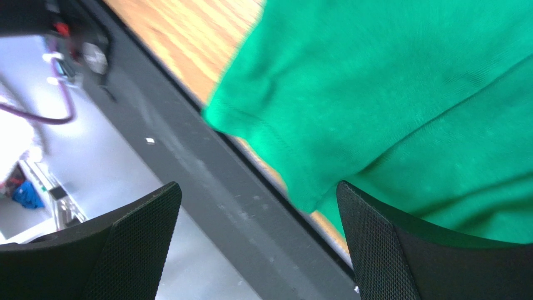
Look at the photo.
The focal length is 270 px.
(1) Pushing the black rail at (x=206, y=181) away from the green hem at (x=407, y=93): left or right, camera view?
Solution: left
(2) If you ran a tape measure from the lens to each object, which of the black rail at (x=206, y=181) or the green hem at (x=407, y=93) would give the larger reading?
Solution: the black rail
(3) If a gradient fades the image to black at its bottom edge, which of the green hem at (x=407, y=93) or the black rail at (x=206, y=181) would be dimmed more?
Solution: the black rail
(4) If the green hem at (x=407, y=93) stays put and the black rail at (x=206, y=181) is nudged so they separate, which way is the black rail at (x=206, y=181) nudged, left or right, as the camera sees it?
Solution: left
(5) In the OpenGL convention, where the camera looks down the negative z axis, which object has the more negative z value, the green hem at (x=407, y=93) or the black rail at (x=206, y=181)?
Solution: the black rail
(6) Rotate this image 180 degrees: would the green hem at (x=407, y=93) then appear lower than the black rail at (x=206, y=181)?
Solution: yes
